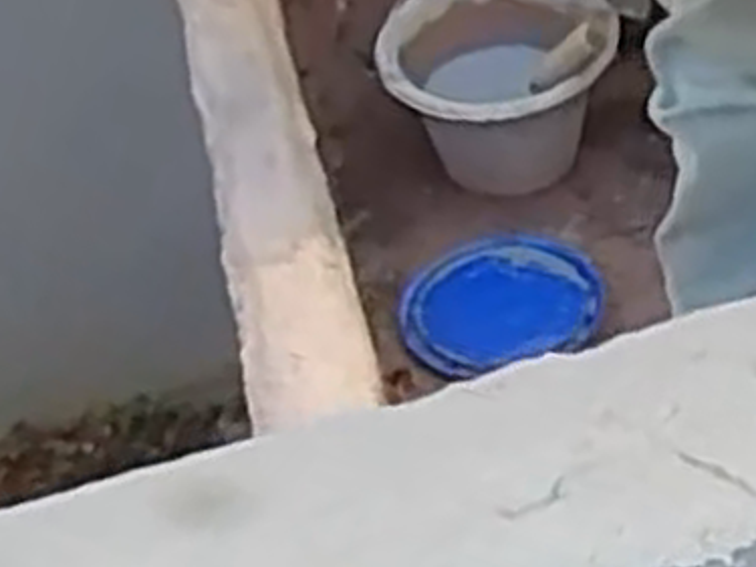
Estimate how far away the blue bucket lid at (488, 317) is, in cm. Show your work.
Edge pixels: (398, 332), (599, 276)
Physical size: about 21.4 cm
Size in pixels = sqrt((599 - 398)^2 + (332 - 276)^2) = 209 px
Focal length: about 1570 px
Depth = focal length * physical size / size in pixels = 1570 * 21.4 / 209 = 160.8 cm
